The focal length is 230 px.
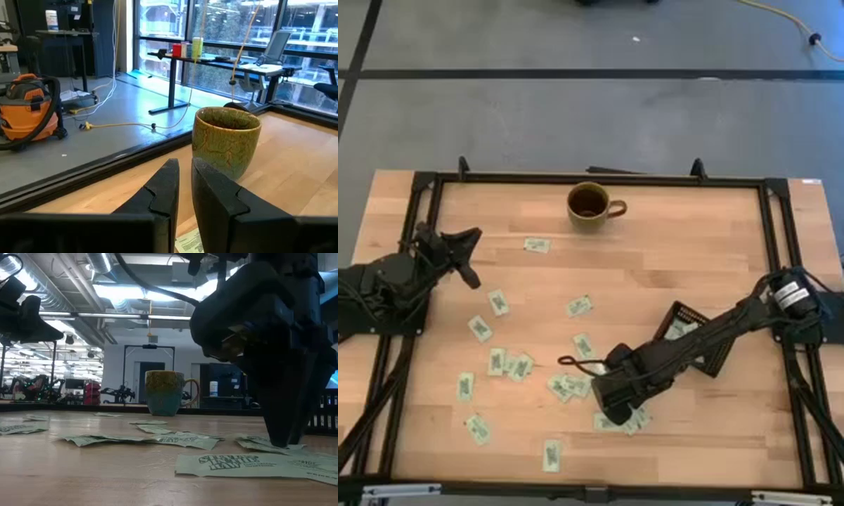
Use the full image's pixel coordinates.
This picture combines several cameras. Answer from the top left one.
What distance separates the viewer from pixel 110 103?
363.6 cm

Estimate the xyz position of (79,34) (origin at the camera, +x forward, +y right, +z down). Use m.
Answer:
(3.005, -1.198, -1.243)

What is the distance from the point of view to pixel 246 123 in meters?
0.38

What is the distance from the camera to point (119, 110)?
11.015ft

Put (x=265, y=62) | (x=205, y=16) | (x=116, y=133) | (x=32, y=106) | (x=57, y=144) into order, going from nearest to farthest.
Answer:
(x=32, y=106), (x=57, y=144), (x=116, y=133), (x=265, y=62), (x=205, y=16)

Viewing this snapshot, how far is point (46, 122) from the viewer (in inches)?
85.58

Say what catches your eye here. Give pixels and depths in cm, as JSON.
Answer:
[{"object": "mug", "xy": [227, 141], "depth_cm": 32.2}]

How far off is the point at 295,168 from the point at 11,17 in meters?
3.94

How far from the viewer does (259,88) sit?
2539mm

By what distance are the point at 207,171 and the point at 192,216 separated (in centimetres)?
25.0

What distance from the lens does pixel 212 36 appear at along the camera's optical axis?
3.91 meters

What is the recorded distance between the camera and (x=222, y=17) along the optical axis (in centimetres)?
372.0

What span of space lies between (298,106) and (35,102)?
6.989ft

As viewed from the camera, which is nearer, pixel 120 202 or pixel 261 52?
pixel 120 202

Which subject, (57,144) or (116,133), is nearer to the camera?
(57,144)

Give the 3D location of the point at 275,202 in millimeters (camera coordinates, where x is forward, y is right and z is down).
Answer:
(355, 164, 118)

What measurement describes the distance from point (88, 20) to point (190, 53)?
163.3cm

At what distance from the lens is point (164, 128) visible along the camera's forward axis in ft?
9.46
